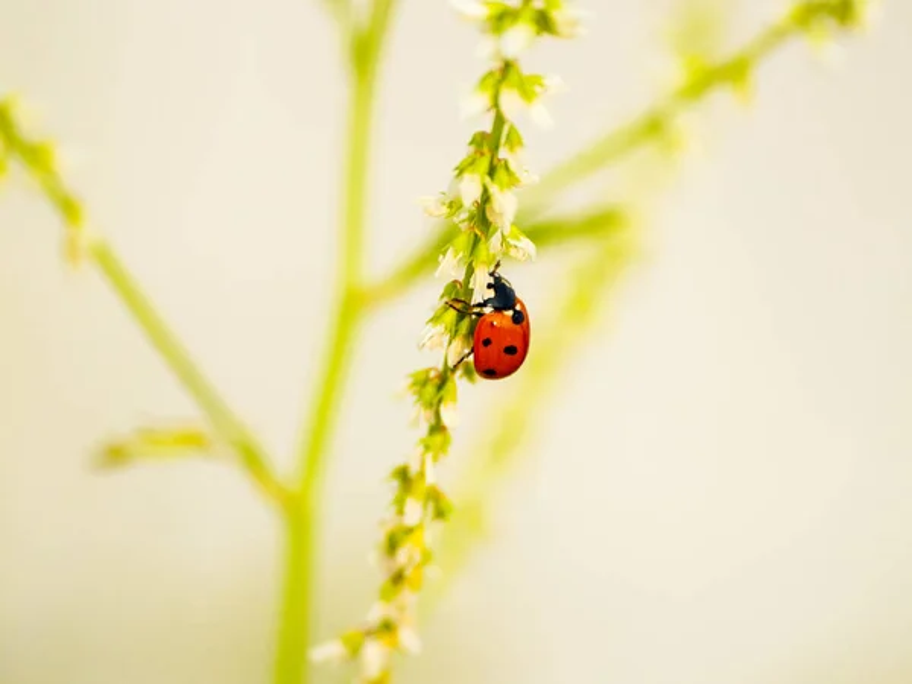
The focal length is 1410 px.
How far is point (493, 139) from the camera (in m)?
0.077
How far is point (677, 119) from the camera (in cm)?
10.5
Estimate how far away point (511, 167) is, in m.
0.077
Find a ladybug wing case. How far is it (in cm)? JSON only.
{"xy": [500, 344], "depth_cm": 9.5}
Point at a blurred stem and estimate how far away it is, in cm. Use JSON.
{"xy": [620, 143], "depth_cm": 10.7}
